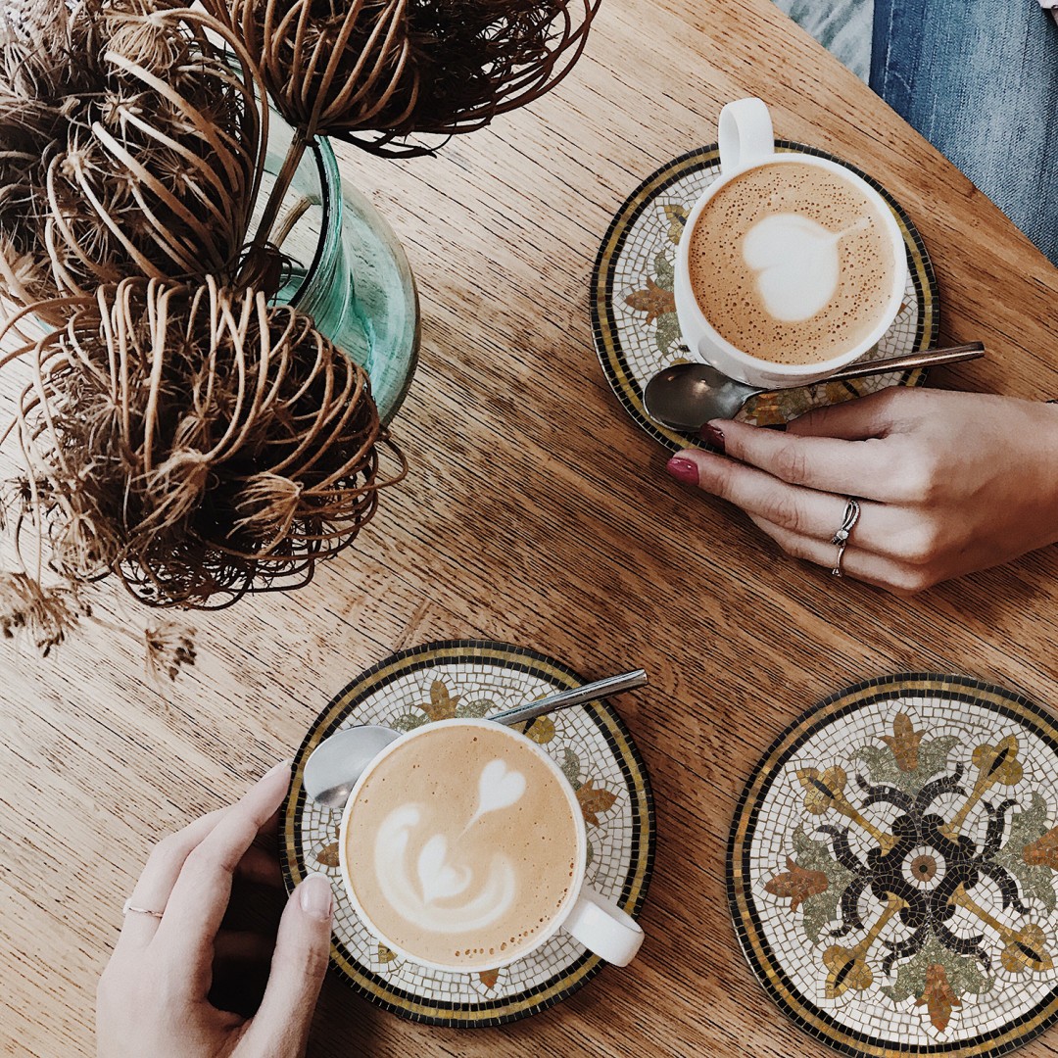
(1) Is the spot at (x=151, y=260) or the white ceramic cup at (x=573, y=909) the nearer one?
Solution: Going with the spot at (x=151, y=260).
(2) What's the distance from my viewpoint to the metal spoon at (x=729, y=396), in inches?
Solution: Approximately 21.4in.
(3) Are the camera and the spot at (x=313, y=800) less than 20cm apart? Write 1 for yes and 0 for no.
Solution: 0
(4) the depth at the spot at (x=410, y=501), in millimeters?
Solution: 557mm from the camera.
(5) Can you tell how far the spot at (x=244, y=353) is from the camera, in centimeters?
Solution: Close to 37.4cm.
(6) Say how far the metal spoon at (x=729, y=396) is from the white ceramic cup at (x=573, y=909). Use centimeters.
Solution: Close to 19.6cm.
